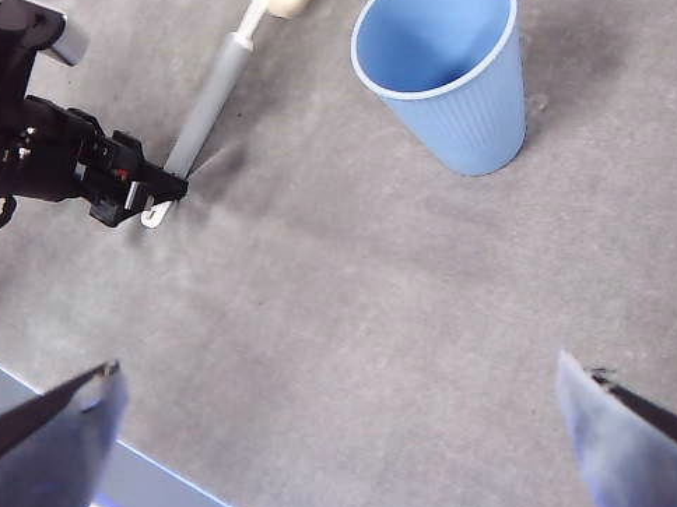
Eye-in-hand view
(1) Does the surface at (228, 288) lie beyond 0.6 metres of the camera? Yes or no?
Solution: No.
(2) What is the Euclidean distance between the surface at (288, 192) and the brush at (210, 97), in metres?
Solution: 0.108 metres.
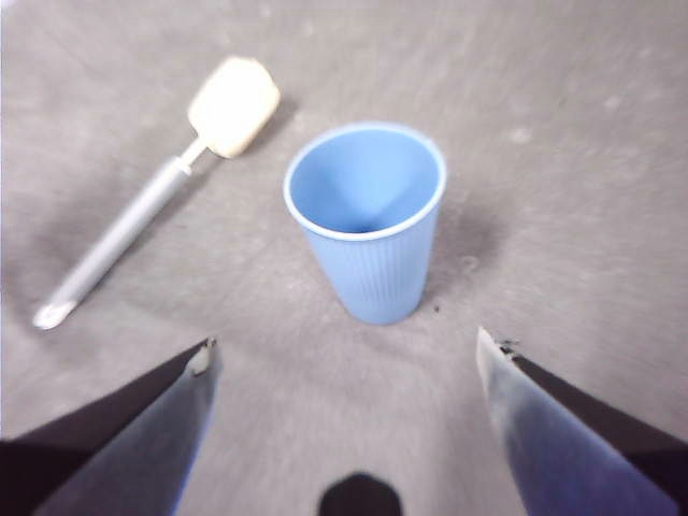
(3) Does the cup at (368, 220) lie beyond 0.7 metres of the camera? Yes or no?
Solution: No.
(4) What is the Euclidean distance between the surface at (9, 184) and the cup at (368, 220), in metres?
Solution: 0.357 metres.
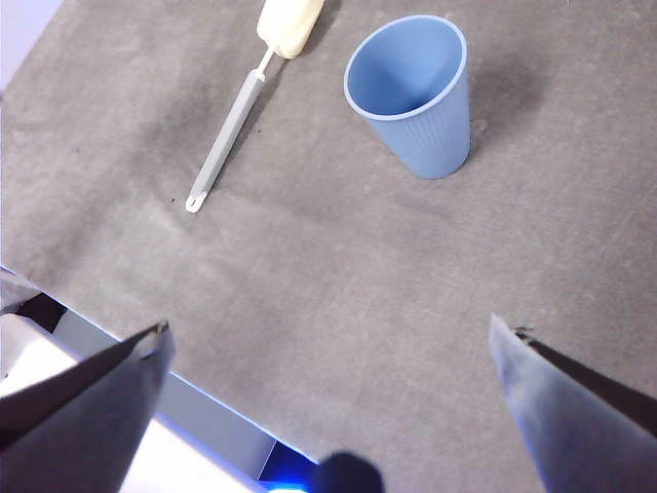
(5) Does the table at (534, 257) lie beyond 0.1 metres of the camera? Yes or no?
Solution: Yes.
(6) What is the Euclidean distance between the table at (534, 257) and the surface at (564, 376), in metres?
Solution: 0.263 metres.
